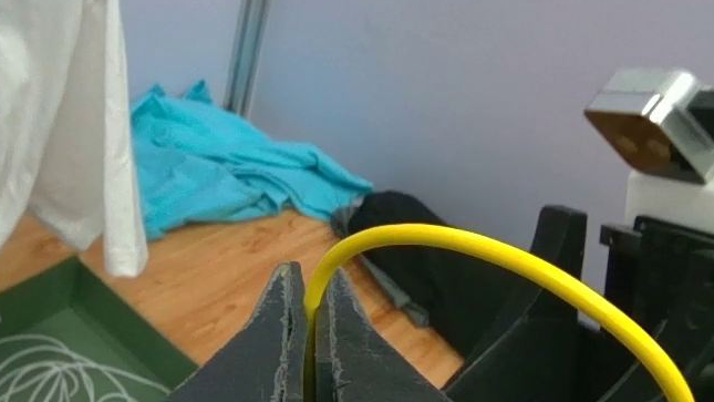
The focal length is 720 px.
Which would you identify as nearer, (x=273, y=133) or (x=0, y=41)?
(x=0, y=41)

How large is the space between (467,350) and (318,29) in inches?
18.76

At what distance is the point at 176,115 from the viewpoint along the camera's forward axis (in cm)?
96.5

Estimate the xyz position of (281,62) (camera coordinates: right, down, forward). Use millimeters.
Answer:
(-111, -202, 1042)

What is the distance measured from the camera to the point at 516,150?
2.840 feet

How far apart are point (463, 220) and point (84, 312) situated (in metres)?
0.48

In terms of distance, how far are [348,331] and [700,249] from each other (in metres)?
0.19

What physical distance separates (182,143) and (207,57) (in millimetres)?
172

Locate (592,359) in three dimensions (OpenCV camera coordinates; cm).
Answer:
(9.6, 6.5, 30.1)

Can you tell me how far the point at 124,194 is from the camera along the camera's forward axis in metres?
0.48

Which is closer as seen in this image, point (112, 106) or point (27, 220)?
point (112, 106)

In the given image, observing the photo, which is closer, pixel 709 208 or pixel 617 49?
pixel 709 208

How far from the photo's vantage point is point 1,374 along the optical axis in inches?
24.18

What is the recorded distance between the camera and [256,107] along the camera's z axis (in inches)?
43.32

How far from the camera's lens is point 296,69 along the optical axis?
1.03m

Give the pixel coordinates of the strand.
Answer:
[527,274]

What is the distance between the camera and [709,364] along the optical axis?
0.768ft

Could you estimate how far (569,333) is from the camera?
304 mm
